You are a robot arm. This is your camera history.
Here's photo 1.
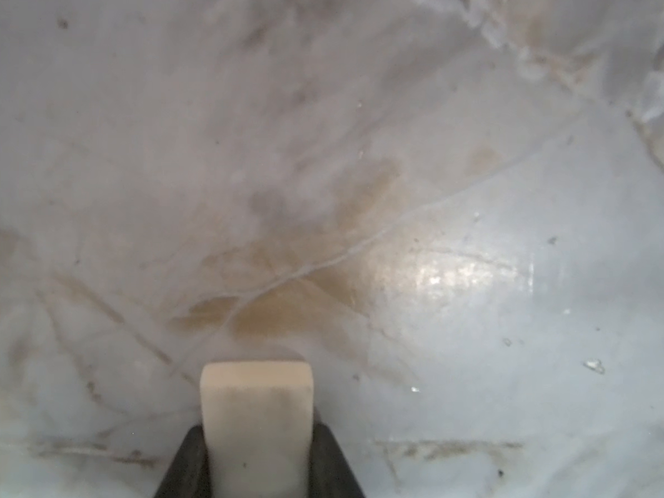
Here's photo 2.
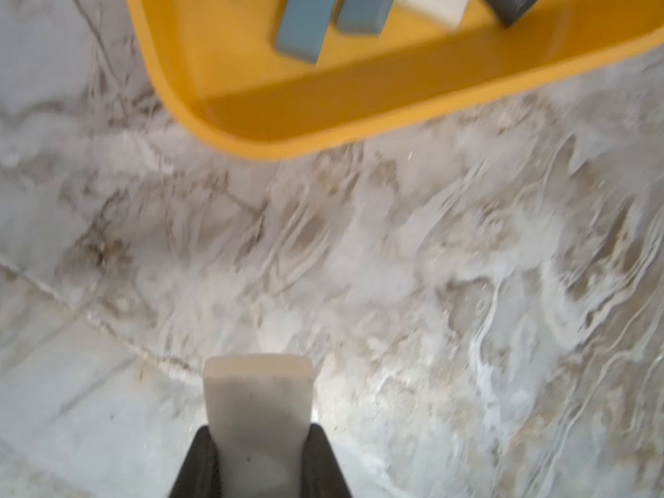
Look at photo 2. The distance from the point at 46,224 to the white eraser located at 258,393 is 177 mm.
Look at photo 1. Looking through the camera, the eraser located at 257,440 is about 83 mm away.
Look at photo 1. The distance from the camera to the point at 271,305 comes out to 80 mm.
